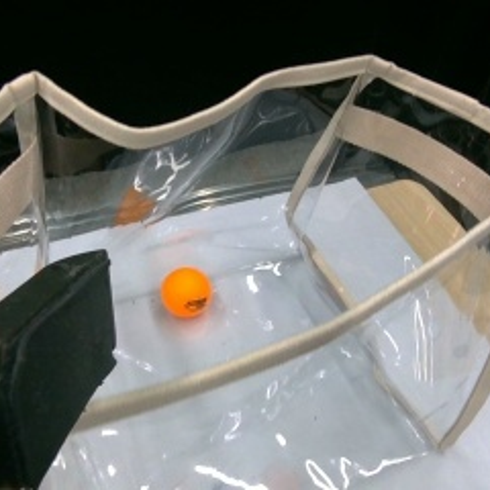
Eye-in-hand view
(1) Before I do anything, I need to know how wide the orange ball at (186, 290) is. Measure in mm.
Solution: 39 mm
